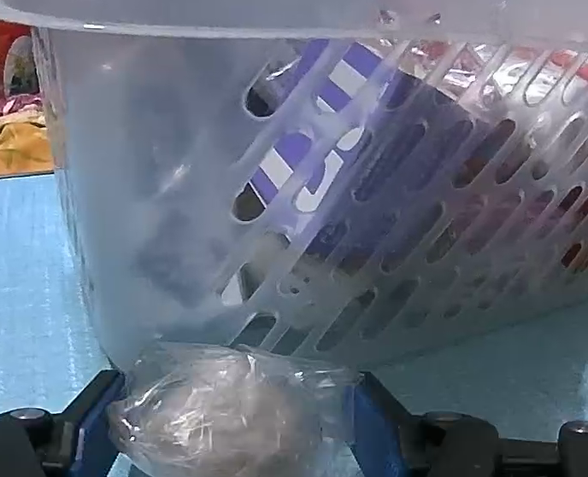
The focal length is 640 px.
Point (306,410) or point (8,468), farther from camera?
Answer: point (306,410)
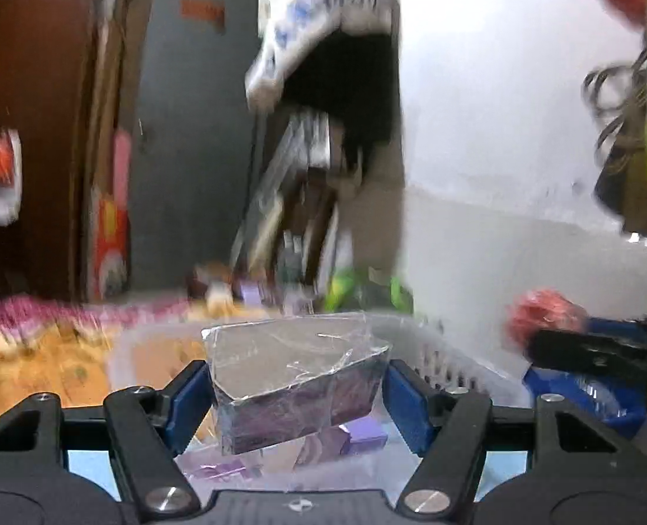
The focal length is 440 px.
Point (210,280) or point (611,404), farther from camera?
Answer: point (210,280)
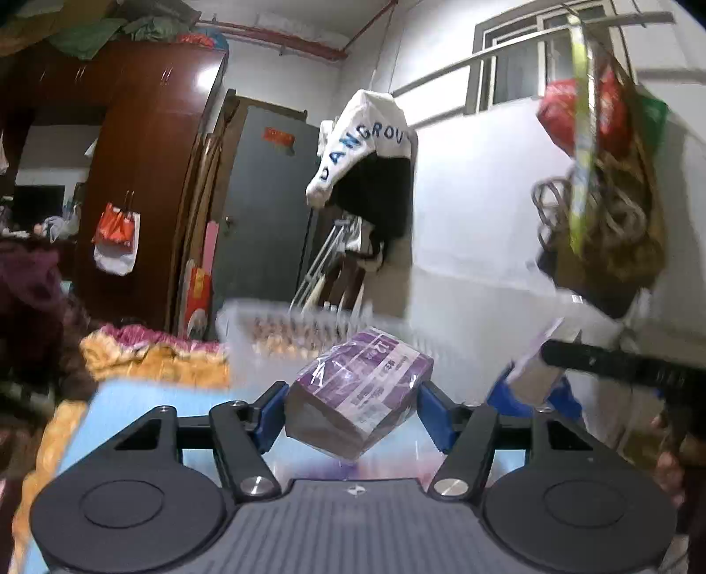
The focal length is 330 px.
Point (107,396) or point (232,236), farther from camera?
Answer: point (232,236)
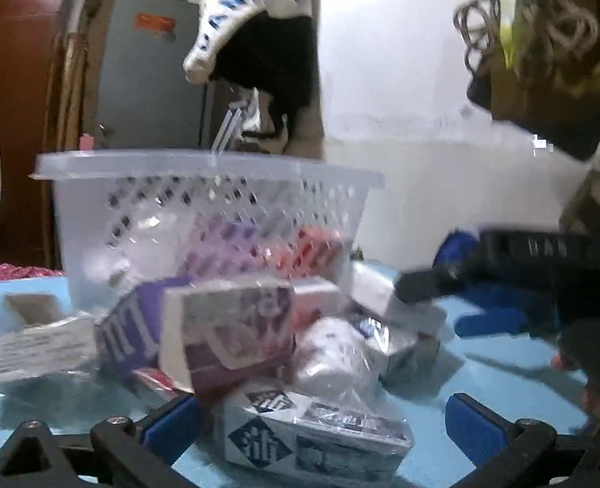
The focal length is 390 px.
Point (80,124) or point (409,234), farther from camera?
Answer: point (80,124)
